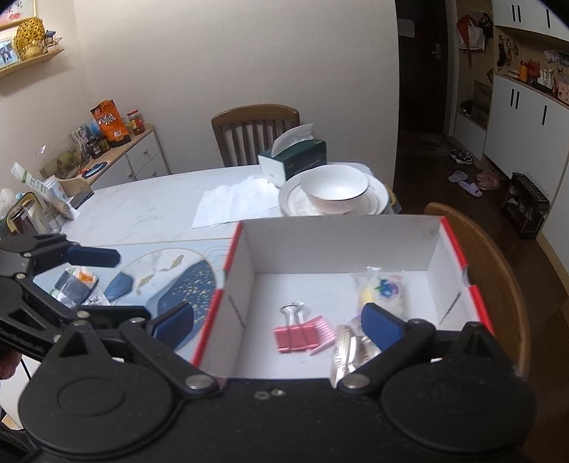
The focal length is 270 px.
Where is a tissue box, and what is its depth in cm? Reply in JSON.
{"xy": [307, 155], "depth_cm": 58.3}
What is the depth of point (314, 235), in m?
0.356
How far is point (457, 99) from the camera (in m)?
2.069
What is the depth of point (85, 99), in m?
1.039
